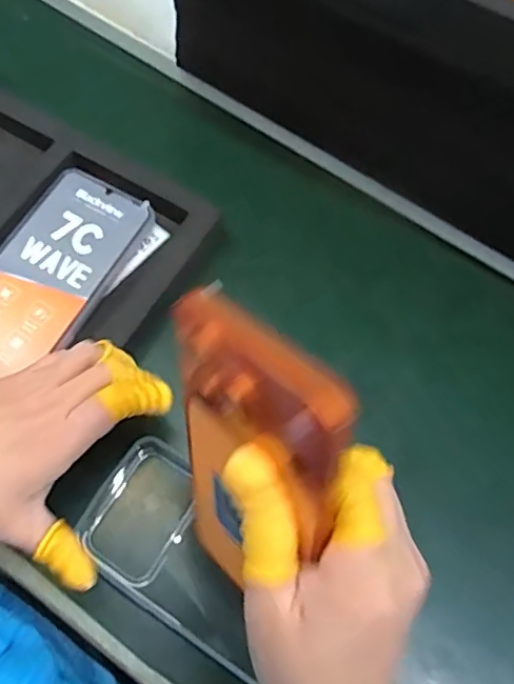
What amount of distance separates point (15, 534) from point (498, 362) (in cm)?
32.8

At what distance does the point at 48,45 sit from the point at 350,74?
0.278 metres

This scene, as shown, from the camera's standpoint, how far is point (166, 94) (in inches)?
18.85

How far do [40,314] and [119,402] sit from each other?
0.109 m

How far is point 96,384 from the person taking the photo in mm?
309

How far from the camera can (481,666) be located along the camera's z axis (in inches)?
13.80

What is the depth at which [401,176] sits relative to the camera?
1.413ft

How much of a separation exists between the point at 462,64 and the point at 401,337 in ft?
0.587

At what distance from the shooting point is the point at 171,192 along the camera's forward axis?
0.416 meters

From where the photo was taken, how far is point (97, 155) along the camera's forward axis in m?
0.419

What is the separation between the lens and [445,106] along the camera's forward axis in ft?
1.203

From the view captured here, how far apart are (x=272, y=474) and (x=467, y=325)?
278mm

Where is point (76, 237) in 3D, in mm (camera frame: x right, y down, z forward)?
(-128, -74, 396)

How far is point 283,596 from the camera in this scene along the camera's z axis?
0.211 meters

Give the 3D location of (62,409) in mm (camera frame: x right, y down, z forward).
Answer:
(-103, 34, 298)

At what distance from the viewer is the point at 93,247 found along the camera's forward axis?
397mm

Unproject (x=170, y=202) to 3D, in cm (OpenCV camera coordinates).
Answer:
(-6.5, -10.0, 41.3)

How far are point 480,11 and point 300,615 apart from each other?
286 millimetres
